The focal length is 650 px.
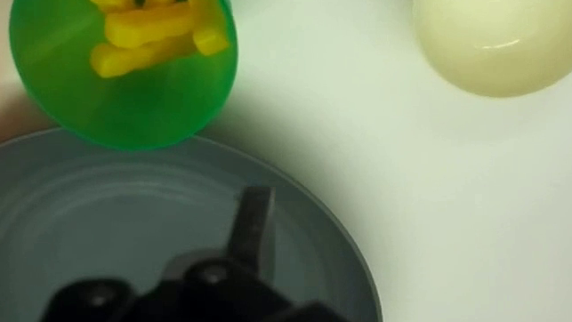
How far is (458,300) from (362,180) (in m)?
0.099

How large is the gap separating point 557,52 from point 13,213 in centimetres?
27.6

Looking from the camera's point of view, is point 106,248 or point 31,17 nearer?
point 31,17

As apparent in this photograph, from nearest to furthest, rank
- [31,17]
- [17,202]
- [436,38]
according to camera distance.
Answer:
[31,17] < [436,38] < [17,202]

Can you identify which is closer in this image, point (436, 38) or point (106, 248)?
point (436, 38)

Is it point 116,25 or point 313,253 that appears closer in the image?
point 116,25

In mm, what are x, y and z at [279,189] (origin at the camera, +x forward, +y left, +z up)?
(321, 3, -14)

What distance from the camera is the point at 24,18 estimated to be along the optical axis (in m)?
0.226

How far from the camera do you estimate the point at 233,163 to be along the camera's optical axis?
31.6cm

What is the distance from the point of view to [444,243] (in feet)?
1.154

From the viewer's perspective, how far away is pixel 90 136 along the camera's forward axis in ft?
0.794

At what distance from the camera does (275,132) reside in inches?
12.61

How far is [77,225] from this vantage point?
1.158ft

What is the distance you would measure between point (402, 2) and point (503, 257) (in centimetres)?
15.7

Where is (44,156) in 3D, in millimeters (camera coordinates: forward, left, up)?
(319, 115, 2)

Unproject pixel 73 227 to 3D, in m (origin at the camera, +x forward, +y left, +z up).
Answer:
(0.354, 0.112, -0.035)

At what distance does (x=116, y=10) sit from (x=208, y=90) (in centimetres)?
4.6

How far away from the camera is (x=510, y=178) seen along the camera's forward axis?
33.1 cm

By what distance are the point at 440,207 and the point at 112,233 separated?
17.5cm

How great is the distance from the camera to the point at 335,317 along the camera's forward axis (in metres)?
0.098

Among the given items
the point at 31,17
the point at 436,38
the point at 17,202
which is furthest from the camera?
the point at 17,202

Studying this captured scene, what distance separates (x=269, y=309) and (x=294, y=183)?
0.209m
